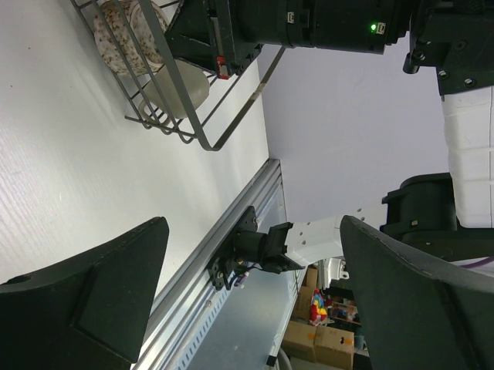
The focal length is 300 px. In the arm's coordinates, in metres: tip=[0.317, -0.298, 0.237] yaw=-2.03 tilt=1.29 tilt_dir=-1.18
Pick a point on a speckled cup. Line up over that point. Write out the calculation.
Speckled cup: pixel (134, 59)
Where the gripper would land: (4, 203)
Gap right in the image ≈ 0.088 m
Gap up in the image ≈ 0.132 m
Image right, in the arm's axes = (cos(yaw), sin(yaw)) = (cos(-2.03), sin(-2.03)) = (-0.443, -0.896)
Image up, in the arm's axes = (-sin(yaw), cos(yaw)) = (0.896, -0.443)
Move = gap right × image right + gap up × image up = 0.088 × (-0.443, -0.896) + 0.132 × (0.896, -0.443) = (0.079, -0.137) m
New position = tip + move = (0.317, -0.298) + (0.079, -0.137) = (0.396, -0.435) m
Length of the move = √(0.079² + (-0.137)²) = 0.158 m
Lined up already (within 0.02 m)? 0.158 ≥ 0.02, so no
